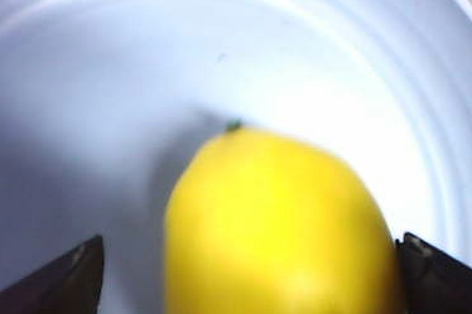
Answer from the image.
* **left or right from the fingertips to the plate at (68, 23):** Left.
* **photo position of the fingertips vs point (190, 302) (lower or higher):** Higher.
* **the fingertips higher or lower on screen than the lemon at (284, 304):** Higher.
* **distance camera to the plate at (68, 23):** 19.3 cm.
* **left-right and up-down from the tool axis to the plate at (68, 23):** Left 6.2 cm / up 4.0 cm.
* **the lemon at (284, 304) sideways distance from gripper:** Right 0.6 cm.
